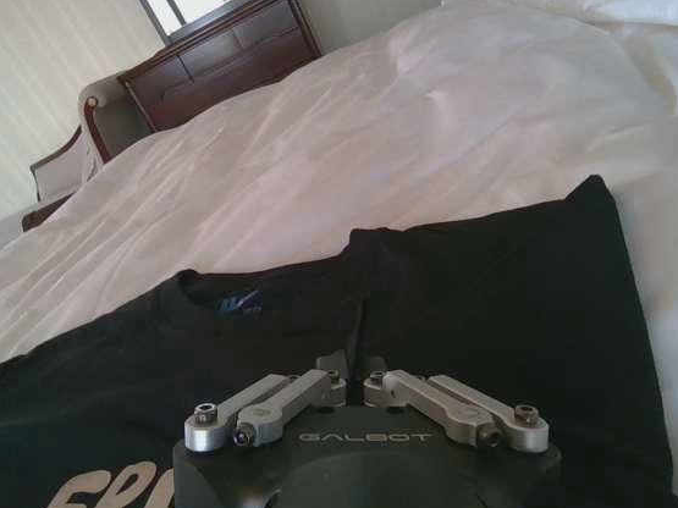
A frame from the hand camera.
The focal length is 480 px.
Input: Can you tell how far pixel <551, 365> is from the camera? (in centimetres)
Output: It's 20.6 cm away.
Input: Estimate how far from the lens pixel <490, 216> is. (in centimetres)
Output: About 31.9 cm from the camera.
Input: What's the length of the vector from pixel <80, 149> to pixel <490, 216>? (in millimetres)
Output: 3623 mm
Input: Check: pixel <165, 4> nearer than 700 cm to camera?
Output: yes
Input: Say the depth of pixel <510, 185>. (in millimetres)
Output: Somewhere near 347 mm.
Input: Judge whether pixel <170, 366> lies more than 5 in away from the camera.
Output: yes
